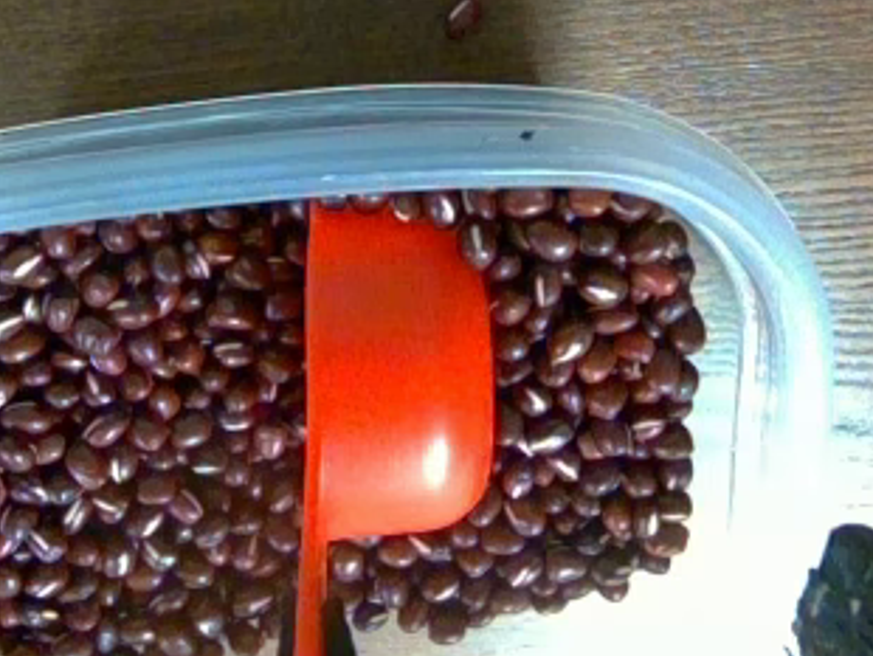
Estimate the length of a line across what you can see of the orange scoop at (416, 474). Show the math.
Physical size ≈ 2.8 cm
Edge pixels: (307, 471), (484, 477)
Size in pixels = √((484 − 307)² + (477 − 471)²) = 177 px
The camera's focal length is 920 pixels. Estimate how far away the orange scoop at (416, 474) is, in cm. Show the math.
Distance from the camera = focal length × physical size ÷ size in pixels = 920 × 2.8 ÷ 177 = 14.6 cm
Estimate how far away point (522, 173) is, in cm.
11.0
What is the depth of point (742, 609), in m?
0.240
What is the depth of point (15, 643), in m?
0.163
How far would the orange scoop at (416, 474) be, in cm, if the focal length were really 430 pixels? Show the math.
Distance from the camera = focal length × physical size ÷ size in pixels = 430 × 2.8 ÷ 177 = 6.8 cm
